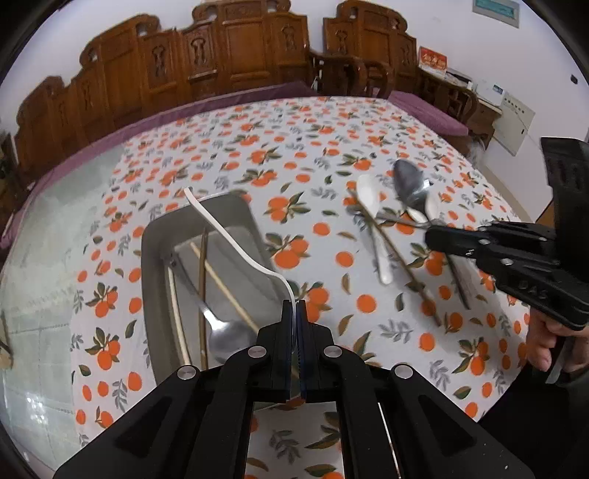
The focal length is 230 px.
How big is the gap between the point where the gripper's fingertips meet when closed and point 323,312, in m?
0.094

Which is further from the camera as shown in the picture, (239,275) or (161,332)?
(239,275)

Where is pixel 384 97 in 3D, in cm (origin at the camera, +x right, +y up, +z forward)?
(35.3, 60.0, 68.4)

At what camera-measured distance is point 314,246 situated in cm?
26.1

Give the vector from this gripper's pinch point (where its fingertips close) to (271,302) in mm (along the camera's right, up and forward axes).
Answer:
(-22, -17, 90)

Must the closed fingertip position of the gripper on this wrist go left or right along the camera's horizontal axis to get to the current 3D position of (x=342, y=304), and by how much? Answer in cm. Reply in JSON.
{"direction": "right", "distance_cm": 4.9}

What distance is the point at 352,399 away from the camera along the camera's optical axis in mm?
55

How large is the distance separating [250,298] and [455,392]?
9.65 inches

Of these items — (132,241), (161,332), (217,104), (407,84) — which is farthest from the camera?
(407,84)

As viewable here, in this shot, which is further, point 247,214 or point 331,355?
point 247,214

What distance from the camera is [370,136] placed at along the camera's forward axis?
16.88 inches

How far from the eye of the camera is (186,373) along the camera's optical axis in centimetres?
6.5

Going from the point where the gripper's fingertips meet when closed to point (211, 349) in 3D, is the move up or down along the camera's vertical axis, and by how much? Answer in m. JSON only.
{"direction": "down", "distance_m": 0.058}

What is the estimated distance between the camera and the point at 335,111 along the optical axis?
0.508 metres

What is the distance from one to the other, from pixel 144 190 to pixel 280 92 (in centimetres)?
90.4

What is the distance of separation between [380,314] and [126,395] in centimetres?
28.5

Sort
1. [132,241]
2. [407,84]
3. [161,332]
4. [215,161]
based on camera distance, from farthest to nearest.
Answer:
1. [407,84]
2. [215,161]
3. [132,241]
4. [161,332]

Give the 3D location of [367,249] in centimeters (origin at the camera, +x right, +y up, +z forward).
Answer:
(8.7, 0.2, 25.9)

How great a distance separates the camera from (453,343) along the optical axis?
189 millimetres

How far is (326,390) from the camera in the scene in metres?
0.066

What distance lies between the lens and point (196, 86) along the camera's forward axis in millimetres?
866

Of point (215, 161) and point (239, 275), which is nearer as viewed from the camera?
point (239, 275)

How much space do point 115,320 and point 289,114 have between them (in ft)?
1.789

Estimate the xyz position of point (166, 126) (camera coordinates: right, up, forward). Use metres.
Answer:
(-0.350, 0.341, 0.483)

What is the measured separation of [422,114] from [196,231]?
108.3cm

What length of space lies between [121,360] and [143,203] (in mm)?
244

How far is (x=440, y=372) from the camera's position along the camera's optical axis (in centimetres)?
17.3
